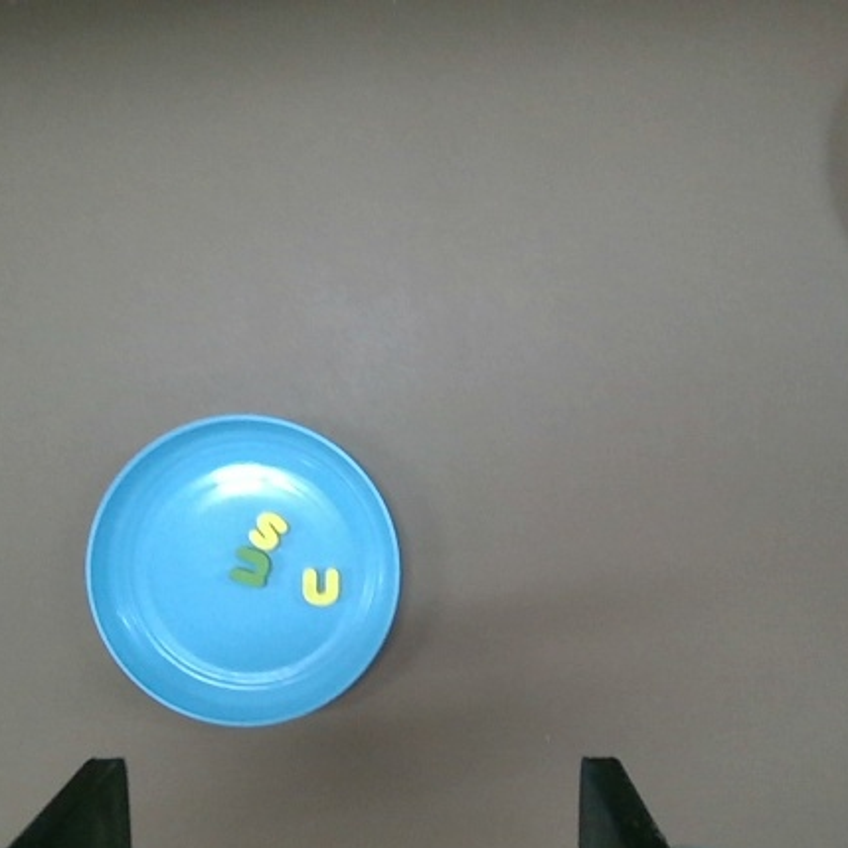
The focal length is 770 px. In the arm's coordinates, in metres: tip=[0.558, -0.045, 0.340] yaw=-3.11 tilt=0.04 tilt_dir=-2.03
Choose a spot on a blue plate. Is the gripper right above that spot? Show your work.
Blue plate: pixel (163, 603)
Spot straight below the gripper: (380, 554)
Gap right in the image ≈ -0.142 m
Gap up in the image ≈ -0.030 m
Image right, in the arm's axes = (cos(yaw), sin(yaw)) = (cos(-3.11), sin(-3.11)) = (-1.000, -0.032)
Image up, in the arm's axes = (-sin(yaw), cos(yaw)) = (0.032, -1.000)
Move = gap right × image right + gap up × image up = -0.142 × (-1.000, -0.032) + (-0.030) × (0.032, -1.000) = (0.141, 0.035) m
Target = tip + move = (0.558, -0.045) + (0.141, 0.035) = (0.699, -0.010) m
Distance to move = √(0.141² + 0.035²) = 0.145 m
Lined up (within 0.02 m)? 0.145 ≥ 0.02, so no
